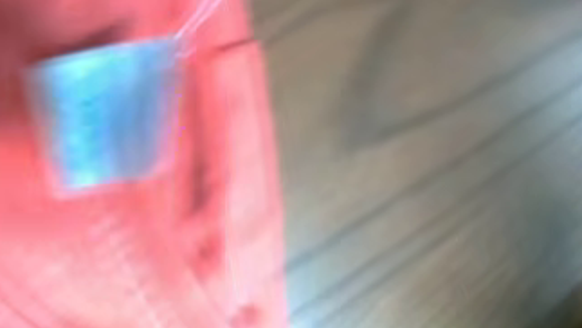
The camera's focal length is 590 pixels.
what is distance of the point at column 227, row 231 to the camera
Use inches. Approximately 8.2 in
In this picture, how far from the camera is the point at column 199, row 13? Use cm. Approximately 19.4 cm
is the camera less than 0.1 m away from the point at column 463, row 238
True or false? False
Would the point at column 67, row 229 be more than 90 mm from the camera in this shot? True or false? True
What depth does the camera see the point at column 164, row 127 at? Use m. Approximately 0.194 m
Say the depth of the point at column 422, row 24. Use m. Approximately 0.236 m
